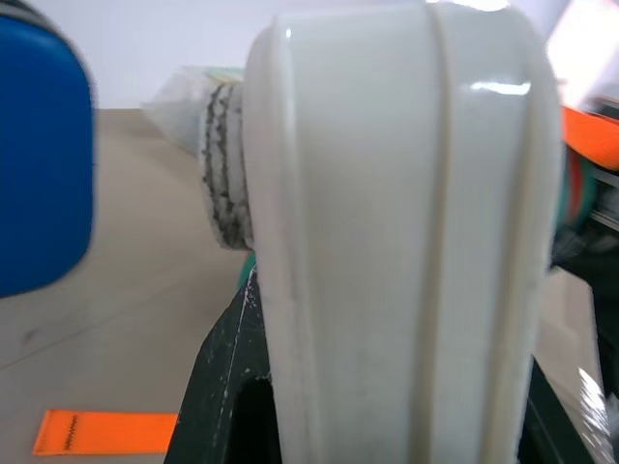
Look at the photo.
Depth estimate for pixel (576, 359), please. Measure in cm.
45.0 centimetres
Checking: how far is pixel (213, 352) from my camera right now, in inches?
2.6 inches
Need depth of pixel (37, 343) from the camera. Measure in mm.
262 millimetres
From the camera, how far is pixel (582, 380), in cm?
41.9 centimetres
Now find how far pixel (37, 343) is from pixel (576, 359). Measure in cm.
54.8 centimetres
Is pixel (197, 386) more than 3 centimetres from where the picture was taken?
Yes
